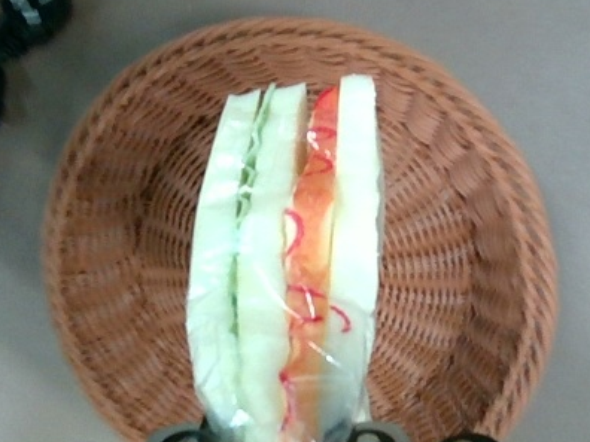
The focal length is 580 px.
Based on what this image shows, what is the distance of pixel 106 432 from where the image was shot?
0.449 meters

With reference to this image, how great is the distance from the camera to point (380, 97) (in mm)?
326

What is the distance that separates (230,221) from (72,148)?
0.731 ft

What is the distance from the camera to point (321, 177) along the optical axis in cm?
15.6

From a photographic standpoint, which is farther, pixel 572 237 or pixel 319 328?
pixel 572 237

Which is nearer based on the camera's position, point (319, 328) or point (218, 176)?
point (319, 328)

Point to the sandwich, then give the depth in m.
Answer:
(286,287), 0.144 m

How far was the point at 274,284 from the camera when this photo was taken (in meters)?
0.145

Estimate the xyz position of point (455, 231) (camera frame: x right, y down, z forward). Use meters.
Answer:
(0.096, 0.006, 0.340)

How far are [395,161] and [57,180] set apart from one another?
0.198 m

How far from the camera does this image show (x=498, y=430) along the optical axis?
31.1 cm

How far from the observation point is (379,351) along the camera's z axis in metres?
0.368

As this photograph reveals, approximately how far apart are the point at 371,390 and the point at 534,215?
159 millimetres

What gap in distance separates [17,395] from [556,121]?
430 mm

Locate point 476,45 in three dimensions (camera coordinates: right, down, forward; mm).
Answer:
(105, -102, 323)

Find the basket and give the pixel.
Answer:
[468, 273]

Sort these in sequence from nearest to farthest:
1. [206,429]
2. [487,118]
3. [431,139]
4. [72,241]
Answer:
[206,429] < [487,118] < [431,139] < [72,241]

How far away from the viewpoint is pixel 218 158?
16.8cm

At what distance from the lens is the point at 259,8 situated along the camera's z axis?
1.152 feet
